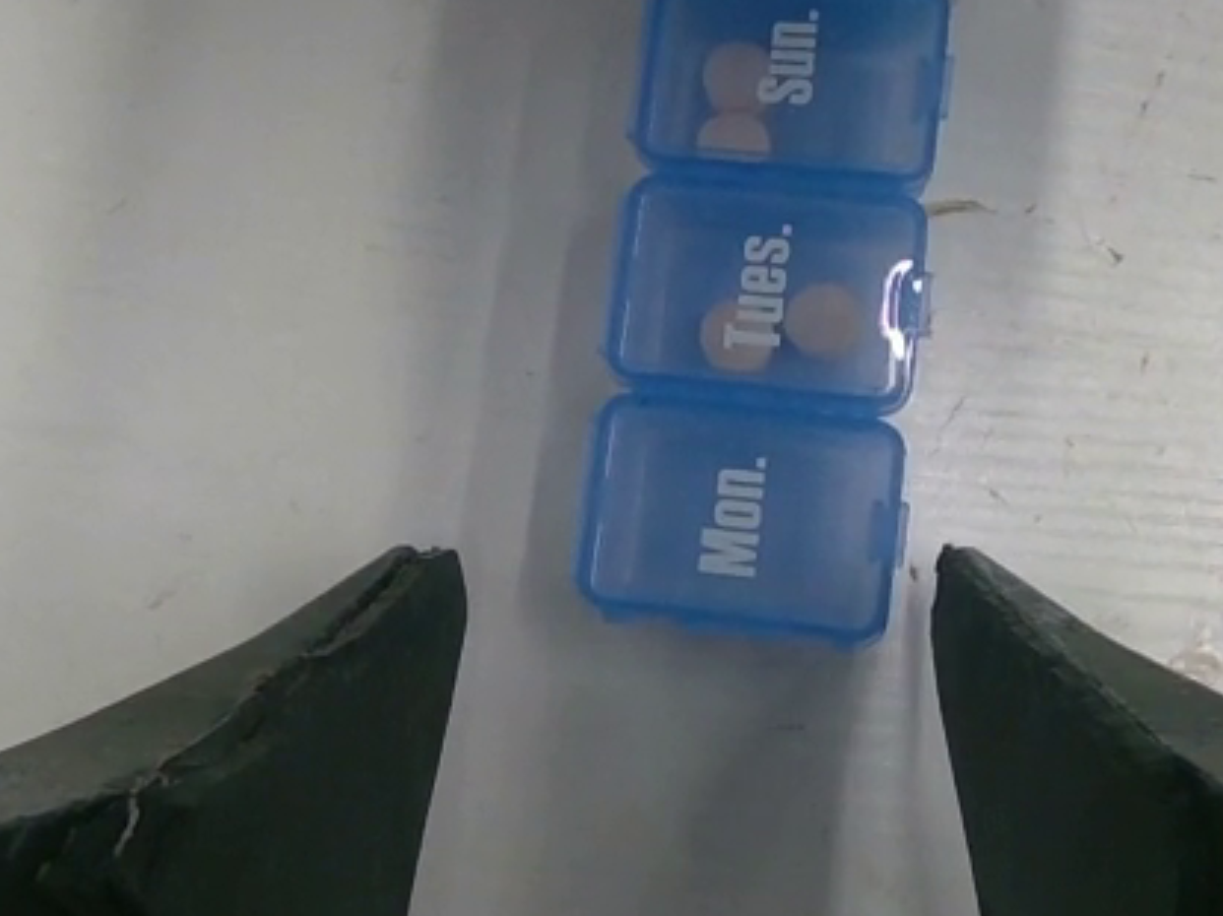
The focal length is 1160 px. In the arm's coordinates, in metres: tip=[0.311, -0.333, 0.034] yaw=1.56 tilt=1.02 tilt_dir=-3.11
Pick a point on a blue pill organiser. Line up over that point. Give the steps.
Blue pill organiser: pixel (731, 518)
Where the gripper would land: (690, 574)
Offset right in the image ≈ 0.006 m
Offset up in the image ≈ 0.007 m
Image right, in the arm's axes = (cos(yaw), sin(yaw)) = (cos(1.56), sin(1.56)) = (0.011, 1.000)
Image up, in the arm's axes = (-sin(yaw), cos(yaw)) = (-1.000, 0.011)
Move = offset right · image right + offset up · image up = 0.006 · (0.011, 1.000) + 0.007 · (-1.000, 0.011) = (-0.007, 0.006) m
Goal = tip + move = (0.311, -0.333) + (-0.007, 0.006) = (0.304, -0.327) m
Distance to move = √((-0.007)² + 0.006²) = 0.009 m
Already lined up (within 0.02 m)? 0.009 < 0.02, so yes
